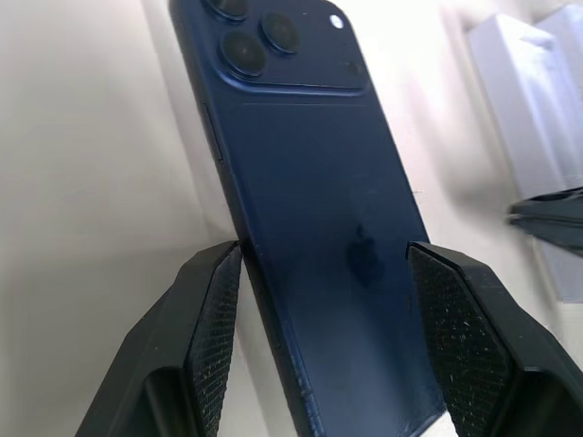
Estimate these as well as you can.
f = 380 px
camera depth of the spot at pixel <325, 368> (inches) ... 3.9
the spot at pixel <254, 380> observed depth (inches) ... 3.9
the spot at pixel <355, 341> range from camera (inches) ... 4.2
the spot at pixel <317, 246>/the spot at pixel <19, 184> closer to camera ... spot at pixel <19, 184>
